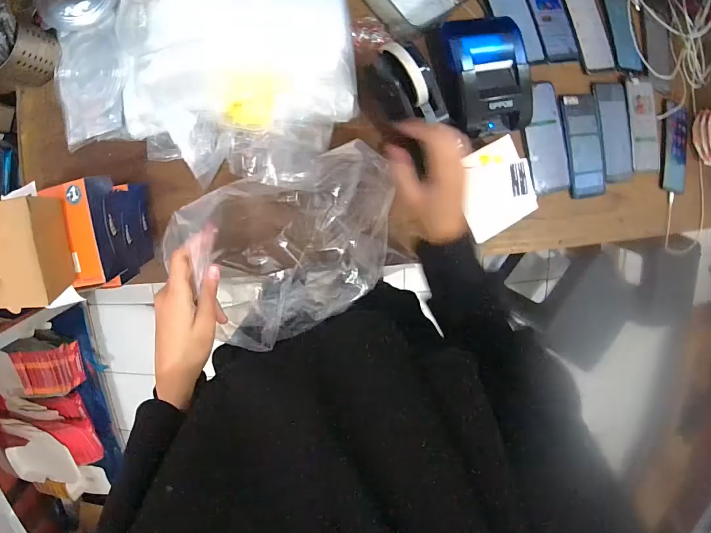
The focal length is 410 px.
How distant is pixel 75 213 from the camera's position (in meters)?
0.327

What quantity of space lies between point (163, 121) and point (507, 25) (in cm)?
46.7

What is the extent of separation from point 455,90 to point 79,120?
0.518m

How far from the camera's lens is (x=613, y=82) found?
0.532 meters

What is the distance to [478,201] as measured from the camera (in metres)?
0.497

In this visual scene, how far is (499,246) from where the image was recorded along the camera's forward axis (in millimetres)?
588

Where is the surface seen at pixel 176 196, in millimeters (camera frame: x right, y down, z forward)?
(-232, -92, 486)

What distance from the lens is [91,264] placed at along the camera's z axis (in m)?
0.340

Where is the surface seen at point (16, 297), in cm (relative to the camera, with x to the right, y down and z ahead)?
(-30.2, 3.4, 27.0)

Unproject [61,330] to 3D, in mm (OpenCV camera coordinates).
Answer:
(-1032, 249, 1149)

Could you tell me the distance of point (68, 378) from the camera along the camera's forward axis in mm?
1113

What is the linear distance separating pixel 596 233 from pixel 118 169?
76.8 cm

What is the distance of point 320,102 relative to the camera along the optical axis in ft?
1.566

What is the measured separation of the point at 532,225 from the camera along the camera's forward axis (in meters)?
0.587

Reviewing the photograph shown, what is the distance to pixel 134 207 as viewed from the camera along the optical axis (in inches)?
17.65

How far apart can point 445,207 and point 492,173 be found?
0.159m
